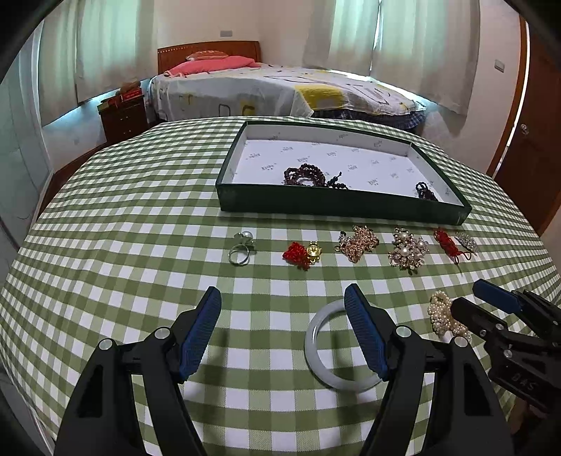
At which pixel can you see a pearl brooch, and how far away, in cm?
(406, 251), 18.2 cm

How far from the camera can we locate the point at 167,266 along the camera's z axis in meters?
0.17

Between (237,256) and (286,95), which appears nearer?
(237,256)

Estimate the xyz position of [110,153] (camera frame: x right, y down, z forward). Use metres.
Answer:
(-0.393, -0.185, 0.344)

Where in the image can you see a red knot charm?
[301,253]

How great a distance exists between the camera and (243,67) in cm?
167.0

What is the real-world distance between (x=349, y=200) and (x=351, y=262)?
0.208 ft

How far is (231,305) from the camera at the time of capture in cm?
15.1

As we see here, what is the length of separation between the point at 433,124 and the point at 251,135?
1.74 m

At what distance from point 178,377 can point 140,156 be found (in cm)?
40.3

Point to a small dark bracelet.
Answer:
(424, 191)

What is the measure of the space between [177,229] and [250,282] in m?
0.10

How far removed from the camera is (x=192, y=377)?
11.0 cm

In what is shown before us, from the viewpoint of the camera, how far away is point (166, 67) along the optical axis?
146.7 cm

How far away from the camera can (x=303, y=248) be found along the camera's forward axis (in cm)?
17.8

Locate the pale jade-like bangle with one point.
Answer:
(341, 346)

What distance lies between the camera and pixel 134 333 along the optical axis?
123 millimetres

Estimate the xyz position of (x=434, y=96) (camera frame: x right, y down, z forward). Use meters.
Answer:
(1.169, -1.069, 1.094)

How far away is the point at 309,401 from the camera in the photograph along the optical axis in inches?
4.12

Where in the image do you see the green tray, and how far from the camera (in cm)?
(336, 205), 21.4 cm

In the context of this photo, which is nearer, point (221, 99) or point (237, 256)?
point (237, 256)

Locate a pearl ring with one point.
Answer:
(241, 247)

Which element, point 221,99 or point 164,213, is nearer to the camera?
point 164,213
